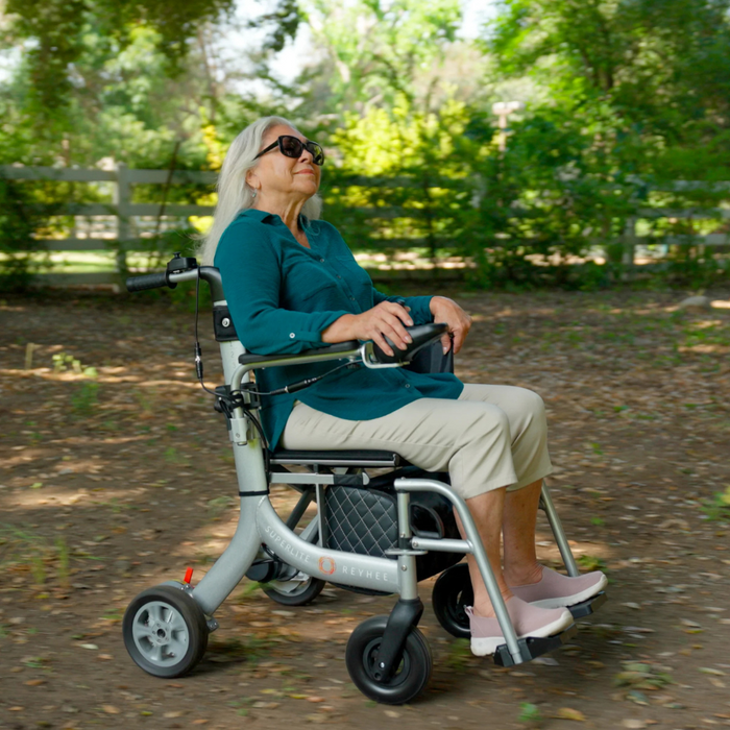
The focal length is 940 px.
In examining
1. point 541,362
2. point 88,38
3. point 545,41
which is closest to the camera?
point 541,362

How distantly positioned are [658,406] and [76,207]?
702 cm

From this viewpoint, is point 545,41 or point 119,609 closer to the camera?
point 119,609

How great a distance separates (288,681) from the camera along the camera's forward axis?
2.74 meters

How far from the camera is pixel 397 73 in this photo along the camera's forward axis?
1287 cm

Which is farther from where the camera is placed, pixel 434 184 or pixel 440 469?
pixel 434 184

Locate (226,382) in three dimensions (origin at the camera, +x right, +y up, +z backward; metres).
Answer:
(-0.41, -0.05, -2.82)

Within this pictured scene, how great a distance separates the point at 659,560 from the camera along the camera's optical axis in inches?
146

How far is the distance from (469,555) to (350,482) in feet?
1.29

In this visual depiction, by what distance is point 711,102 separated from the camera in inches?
599

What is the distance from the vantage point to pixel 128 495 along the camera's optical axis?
4551 millimetres

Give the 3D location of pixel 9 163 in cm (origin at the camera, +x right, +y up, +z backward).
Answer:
(-387, 220, -1023)

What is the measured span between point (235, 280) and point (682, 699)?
1.70m

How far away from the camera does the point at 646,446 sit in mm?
5359

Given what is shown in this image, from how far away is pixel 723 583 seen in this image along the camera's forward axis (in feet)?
11.4

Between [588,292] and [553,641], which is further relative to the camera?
[588,292]

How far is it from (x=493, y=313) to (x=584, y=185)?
2.62m

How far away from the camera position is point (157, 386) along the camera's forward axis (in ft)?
22.4

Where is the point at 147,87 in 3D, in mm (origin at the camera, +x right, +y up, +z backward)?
(-8281, 10585, -35781)

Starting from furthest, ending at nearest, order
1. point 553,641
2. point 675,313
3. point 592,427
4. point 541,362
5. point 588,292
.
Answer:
point 588,292
point 675,313
point 541,362
point 592,427
point 553,641

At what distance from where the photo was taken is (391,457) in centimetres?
258

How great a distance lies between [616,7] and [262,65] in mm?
7272

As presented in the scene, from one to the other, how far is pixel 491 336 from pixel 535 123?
13.8 feet
